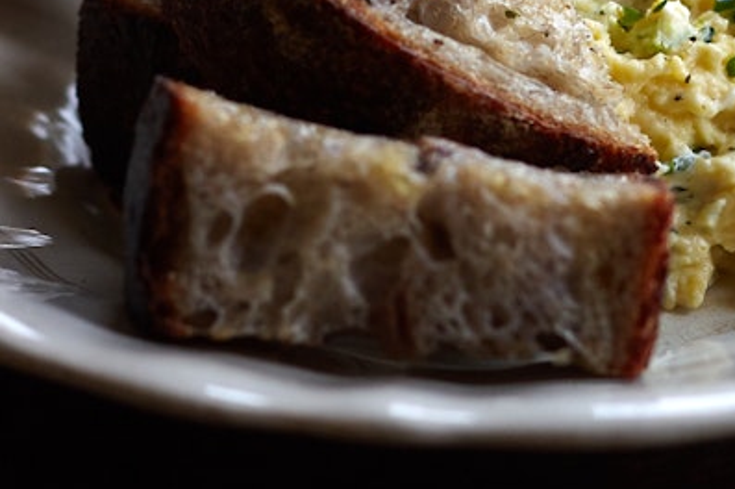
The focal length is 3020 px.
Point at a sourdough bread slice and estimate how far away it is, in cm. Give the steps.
Pixel: (384, 241)
Edge pixels: (124, 204), (661, 286)
Size in pixels = √((661 - 124)² + (286 - 204)²) = 543 px
Physical size ≈ 9.4 cm
Distance = focal length × physical size / size in pixels = 3020 × 9.4 / 543 = 52.3 cm
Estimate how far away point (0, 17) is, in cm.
64.9
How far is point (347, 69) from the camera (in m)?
0.555
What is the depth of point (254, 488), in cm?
54.9
